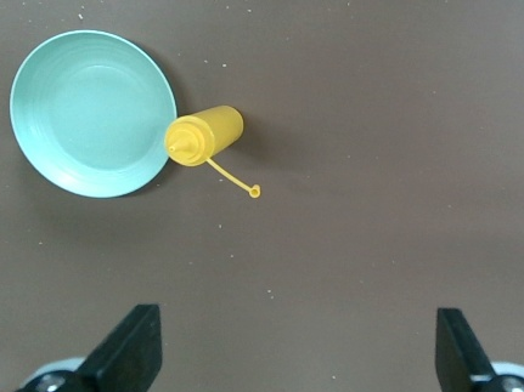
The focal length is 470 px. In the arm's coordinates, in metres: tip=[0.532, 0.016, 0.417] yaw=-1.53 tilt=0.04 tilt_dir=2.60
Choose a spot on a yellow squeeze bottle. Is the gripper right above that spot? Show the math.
Yellow squeeze bottle: at (202, 134)
Where the gripper would land: (329, 145)
Error right in the picture ~ -0.113 m
Error up in the picture ~ 0.034 m
Picture right, in the arm's axes = (cos(yaw), sin(yaw)) = (cos(-1.53), sin(-1.53)) = (0.041, -0.999)
Picture up, in the arm's axes = (-sin(yaw), cos(yaw)) = (0.999, 0.041)
Move = error right * picture right + error up * picture up = -0.113 * (0.041, -0.999) + 0.034 * (0.999, 0.041) = (0.029, 0.114) m
New position = tip + move = (0.532, 0.016) + (0.029, 0.114) = (0.561, 0.130) m
Distance to move = sqrt(0.029**2 + 0.114**2) = 0.118 m
Lined up (within 0.02 m)? 0.118 >= 0.02, so no
